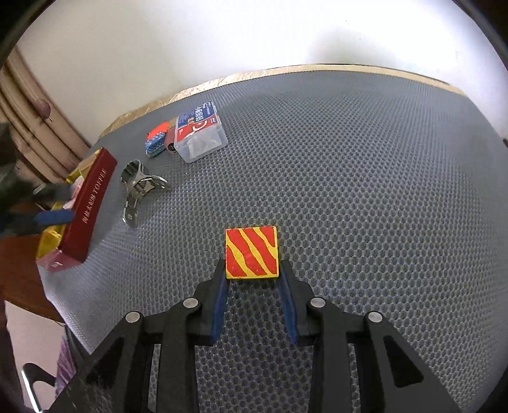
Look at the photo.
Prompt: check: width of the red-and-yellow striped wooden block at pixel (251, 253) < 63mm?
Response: Yep

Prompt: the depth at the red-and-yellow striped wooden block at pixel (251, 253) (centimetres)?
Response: 11.6cm or so.

